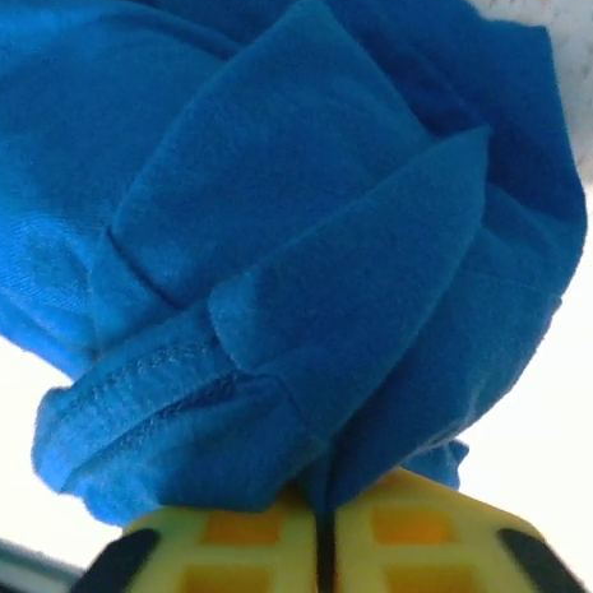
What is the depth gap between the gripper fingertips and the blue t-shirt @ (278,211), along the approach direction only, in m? 0.011 m
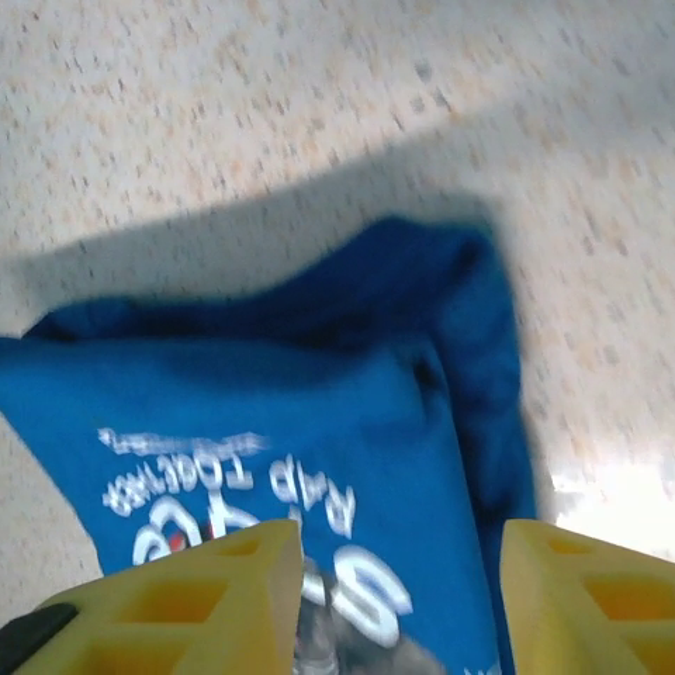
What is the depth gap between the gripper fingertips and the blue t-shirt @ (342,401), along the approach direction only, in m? 0.050 m
